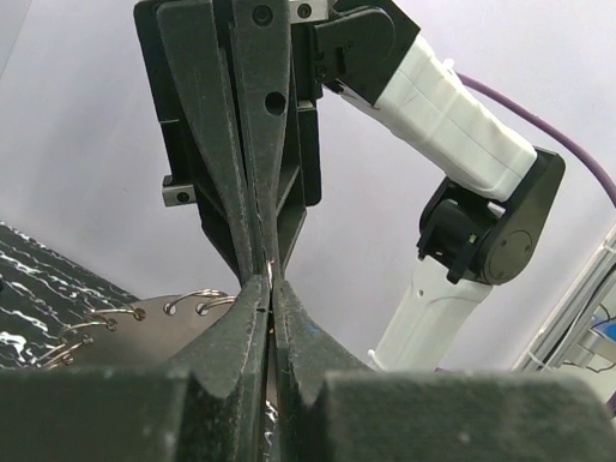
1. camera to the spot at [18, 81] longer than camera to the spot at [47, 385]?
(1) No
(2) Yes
(2)
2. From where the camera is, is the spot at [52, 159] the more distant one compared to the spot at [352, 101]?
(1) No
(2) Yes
(2)
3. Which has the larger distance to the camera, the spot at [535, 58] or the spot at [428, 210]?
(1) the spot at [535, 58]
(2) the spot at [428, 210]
(1)
